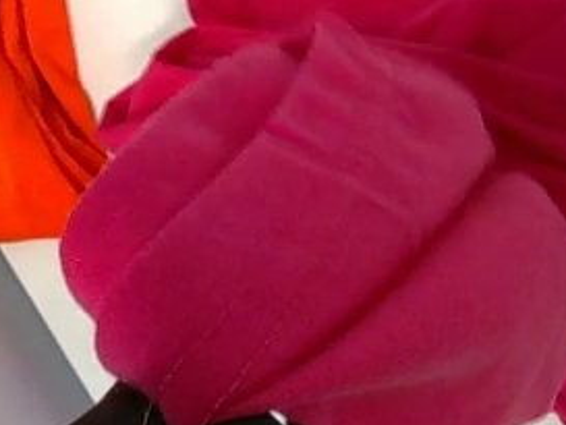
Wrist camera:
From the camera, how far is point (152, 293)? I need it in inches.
4.6 in from the camera.
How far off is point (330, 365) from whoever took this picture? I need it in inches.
Estimated at 4.8 in.
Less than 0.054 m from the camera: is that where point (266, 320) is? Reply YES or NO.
NO
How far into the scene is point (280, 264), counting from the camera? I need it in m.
The depth is 0.125 m.
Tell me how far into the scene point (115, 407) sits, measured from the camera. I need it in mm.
105 mm or so.
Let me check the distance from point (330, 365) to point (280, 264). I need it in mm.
roughly 17 mm
